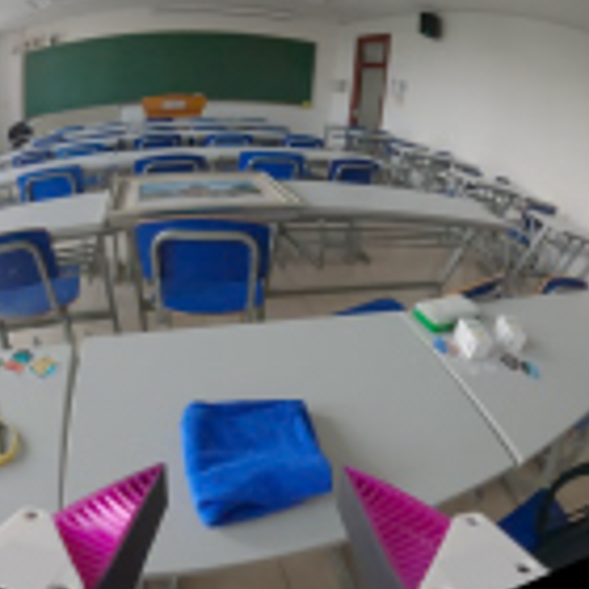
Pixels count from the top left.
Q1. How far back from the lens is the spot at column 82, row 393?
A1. From the lens, the spot at column 82, row 393 is about 44.7cm away.

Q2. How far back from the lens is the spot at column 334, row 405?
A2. From the lens, the spot at column 334, row 405 is about 50.4cm away.

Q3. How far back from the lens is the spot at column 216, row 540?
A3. From the lens, the spot at column 216, row 540 is about 31.0cm away.

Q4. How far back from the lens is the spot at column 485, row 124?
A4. From the lens, the spot at column 485, row 124 is about 402.1cm away.

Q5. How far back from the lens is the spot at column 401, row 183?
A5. From the lens, the spot at column 401, row 183 is about 500.6cm away.

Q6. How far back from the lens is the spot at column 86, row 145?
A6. From the lens, the spot at column 86, row 145 is about 236.0cm away.

